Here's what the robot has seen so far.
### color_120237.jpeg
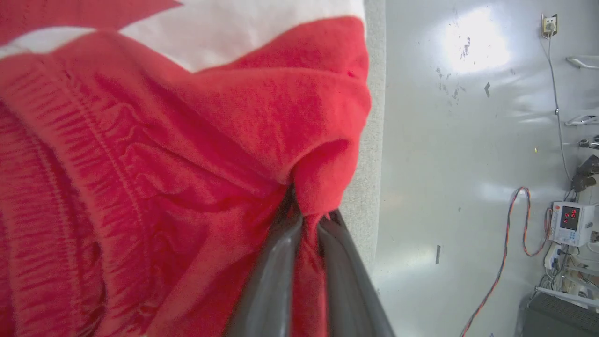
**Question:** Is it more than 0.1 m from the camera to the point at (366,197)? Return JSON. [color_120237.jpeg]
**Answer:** {"result": true}

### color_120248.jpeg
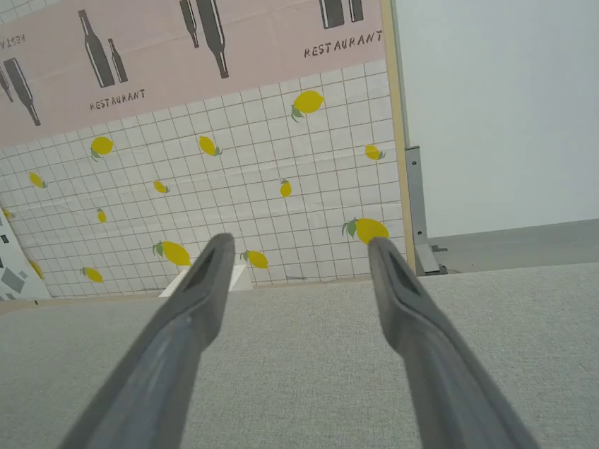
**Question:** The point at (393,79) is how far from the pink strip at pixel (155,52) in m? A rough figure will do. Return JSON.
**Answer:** {"result_m": 0.57}

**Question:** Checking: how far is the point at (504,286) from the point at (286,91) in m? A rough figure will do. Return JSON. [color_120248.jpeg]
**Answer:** {"result_m": 0.63}

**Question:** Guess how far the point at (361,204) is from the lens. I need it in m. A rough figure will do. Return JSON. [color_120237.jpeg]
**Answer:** {"result_m": 0.18}

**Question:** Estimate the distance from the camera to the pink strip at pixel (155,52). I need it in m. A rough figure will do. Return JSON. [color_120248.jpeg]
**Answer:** {"result_m": 0.83}

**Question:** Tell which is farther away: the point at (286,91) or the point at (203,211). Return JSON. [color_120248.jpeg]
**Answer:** {"result": "point at (203,211)"}

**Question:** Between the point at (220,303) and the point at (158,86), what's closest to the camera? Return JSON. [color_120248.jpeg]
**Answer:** {"result": "point at (220,303)"}

